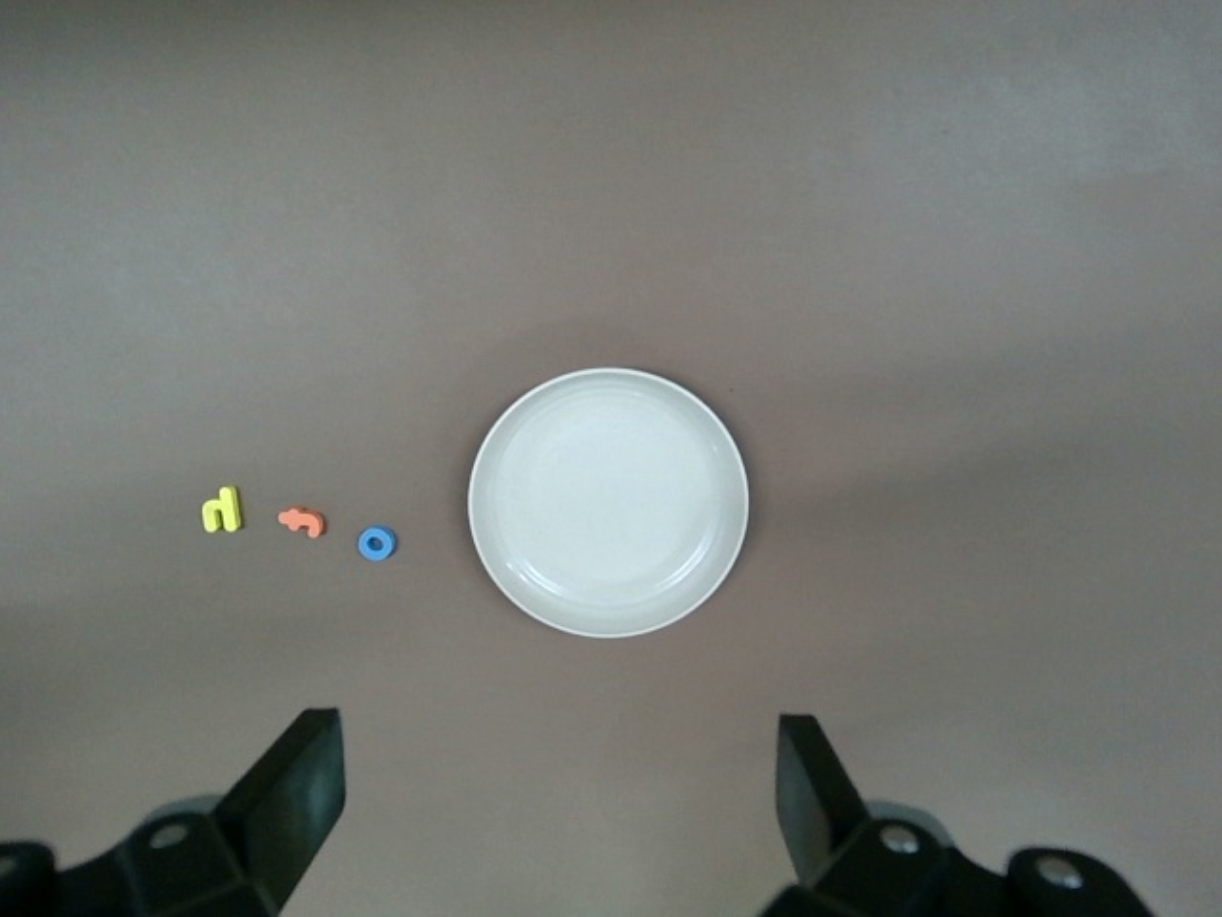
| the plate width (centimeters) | 20 |
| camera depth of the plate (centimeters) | 54 |
